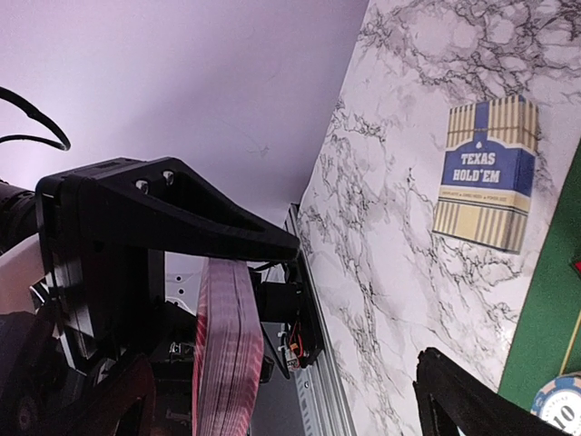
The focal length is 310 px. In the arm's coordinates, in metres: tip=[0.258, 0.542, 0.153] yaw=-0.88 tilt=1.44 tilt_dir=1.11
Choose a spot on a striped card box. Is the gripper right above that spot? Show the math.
Striped card box: at (483, 206)
Spot straight below the gripper: (286, 374)
Offset right in the picture ≈ 0.023 m
Offset up in the picture ≈ 0.084 m
Picture right, in the arm's axes = (cos(yaw), sin(yaw)) = (cos(-0.88), sin(-0.88)) = (0.637, -0.771)
Picture up, in the arm's axes = (-sin(yaw), cos(yaw)) = (0.771, 0.637)
Move = offset right × picture right + offset up × picture up = 0.023 × (0.637, -0.771) + 0.084 × (0.771, 0.637) = (0.079, 0.036) m
Goal = tip + move = (0.258, 0.542) + (0.079, 0.036) = (0.337, 0.578) m
Length of the move = √(0.079² + 0.036²) = 0.087 m
Lined up (within 0.02 m)? 0.087 ≥ 0.02, so no
